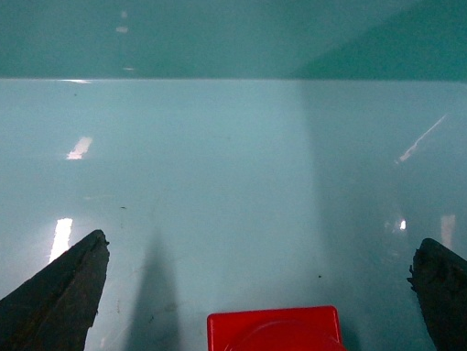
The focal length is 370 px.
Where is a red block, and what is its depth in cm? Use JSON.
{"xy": [279, 344], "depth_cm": 7.2}
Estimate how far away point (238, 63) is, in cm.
14.6
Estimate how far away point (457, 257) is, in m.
0.094
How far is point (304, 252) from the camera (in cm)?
12.7
